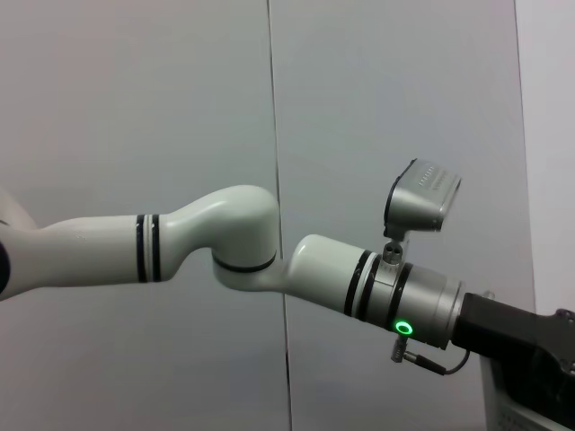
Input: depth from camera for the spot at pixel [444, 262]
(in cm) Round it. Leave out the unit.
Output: 81
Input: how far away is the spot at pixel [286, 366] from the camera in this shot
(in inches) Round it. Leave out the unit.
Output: 30
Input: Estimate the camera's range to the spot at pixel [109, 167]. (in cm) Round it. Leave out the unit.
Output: 74
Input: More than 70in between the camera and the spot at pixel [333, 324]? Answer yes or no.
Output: No
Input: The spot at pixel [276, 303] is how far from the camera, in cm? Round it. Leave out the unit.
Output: 77
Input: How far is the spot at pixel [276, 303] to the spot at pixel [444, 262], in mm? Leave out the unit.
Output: 260
